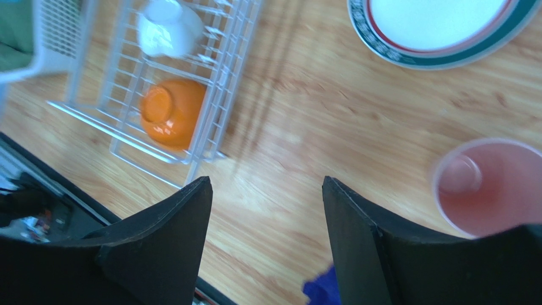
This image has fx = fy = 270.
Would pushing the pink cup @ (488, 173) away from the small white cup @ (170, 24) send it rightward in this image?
Yes.

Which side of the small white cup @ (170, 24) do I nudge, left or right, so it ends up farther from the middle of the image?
Right.

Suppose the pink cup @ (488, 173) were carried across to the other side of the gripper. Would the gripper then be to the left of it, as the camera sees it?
No.

